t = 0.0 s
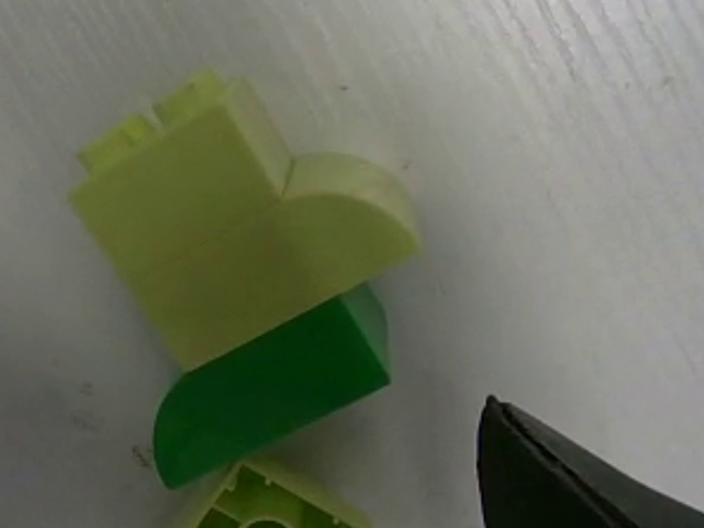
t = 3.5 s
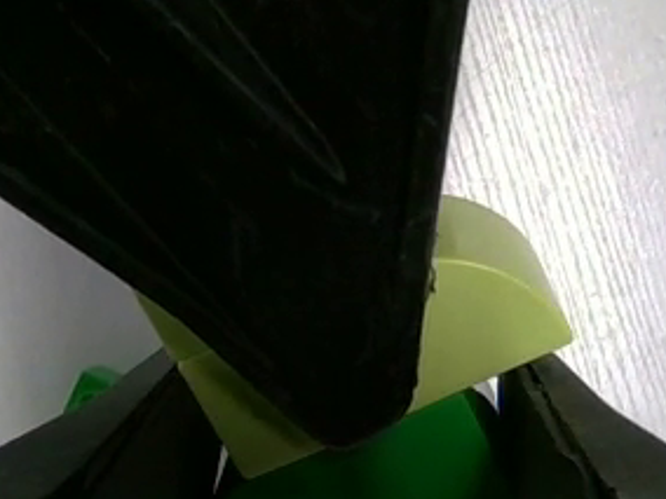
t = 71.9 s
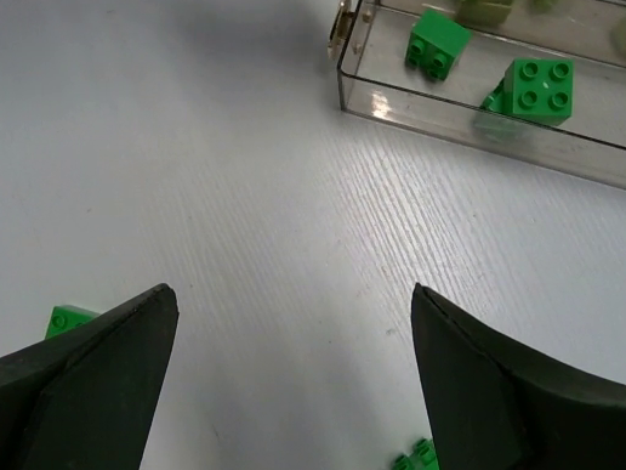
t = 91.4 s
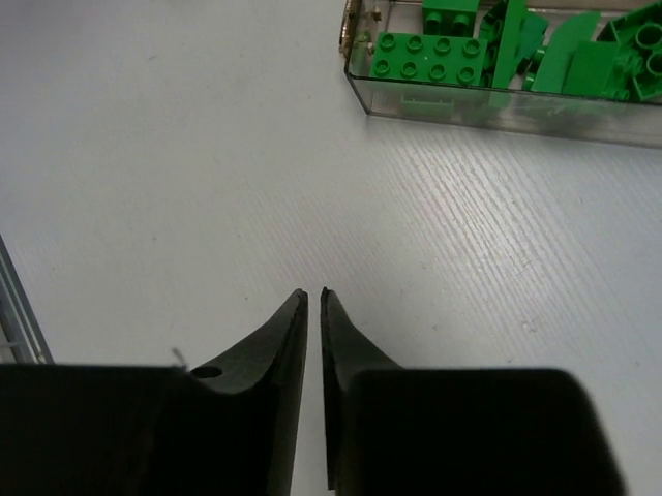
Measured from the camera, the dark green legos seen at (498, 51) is 0.23 meters away.
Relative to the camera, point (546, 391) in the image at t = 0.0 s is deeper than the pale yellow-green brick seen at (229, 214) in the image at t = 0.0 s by 0.05 meters.
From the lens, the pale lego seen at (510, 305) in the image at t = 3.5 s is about 0.11 meters away.
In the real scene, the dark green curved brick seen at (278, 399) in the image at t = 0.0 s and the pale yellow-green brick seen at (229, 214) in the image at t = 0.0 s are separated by 0.04 meters, point to point.
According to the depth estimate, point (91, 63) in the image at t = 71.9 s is 0.34 meters from the camera.
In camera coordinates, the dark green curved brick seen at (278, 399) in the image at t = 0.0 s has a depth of 0.17 meters.
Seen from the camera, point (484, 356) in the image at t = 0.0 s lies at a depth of 0.20 meters.
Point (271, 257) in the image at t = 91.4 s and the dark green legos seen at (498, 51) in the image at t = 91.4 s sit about 0.19 meters from each other.
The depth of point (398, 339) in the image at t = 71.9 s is 0.30 meters.
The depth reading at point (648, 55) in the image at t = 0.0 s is 0.18 meters.
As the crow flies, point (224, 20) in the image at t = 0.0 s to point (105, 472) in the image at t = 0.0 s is 0.10 meters.
